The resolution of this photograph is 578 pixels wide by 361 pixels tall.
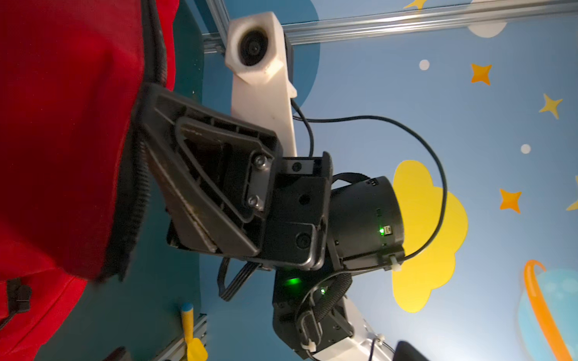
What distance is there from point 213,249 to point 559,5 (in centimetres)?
96.3

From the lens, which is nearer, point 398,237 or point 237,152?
point 237,152

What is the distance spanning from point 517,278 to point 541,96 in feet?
1.326

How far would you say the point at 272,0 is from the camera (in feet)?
2.151

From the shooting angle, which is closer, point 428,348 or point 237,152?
point 237,152

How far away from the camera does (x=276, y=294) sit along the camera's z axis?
22.8 centimetres

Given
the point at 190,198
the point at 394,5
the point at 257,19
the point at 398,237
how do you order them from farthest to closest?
the point at 394,5
the point at 398,237
the point at 257,19
the point at 190,198

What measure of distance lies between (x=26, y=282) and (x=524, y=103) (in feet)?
3.128

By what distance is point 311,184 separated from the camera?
0.147 meters

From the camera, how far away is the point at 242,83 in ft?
0.561

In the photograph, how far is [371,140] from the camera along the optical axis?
0.710m

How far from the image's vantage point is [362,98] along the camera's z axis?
2.385 feet

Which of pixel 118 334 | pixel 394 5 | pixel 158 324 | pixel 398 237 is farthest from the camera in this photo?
pixel 394 5

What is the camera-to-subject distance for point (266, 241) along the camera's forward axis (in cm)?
13.3

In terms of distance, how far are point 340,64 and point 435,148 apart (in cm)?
31.5

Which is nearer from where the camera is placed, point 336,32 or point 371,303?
point 371,303

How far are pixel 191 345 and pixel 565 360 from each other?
84.2 centimetres

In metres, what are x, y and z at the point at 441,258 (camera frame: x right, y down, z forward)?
(0.368, 0.182, 0.660)

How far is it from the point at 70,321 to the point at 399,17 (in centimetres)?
87.0

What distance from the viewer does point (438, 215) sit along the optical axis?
26.45 inches

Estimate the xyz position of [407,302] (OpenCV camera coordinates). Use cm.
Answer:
(28.8, 28.3, 64.8)

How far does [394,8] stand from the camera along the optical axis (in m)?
0.716

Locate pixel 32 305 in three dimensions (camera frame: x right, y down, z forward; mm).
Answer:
(-197, 89, 170)
